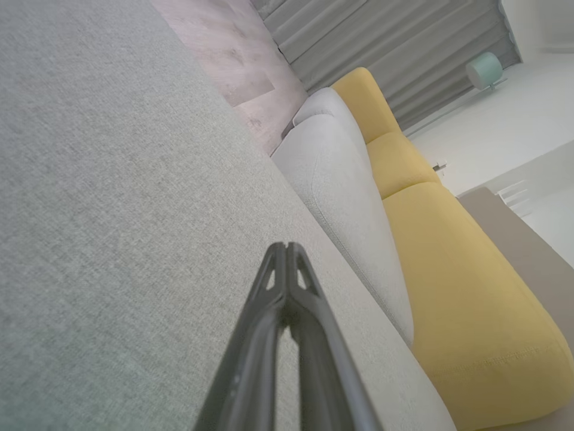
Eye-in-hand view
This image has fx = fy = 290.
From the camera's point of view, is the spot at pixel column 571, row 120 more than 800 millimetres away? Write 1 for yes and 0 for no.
1
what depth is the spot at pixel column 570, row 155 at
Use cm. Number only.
165.1
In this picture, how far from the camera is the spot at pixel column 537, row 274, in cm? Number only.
114.0
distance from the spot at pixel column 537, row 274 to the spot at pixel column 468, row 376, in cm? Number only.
69.6
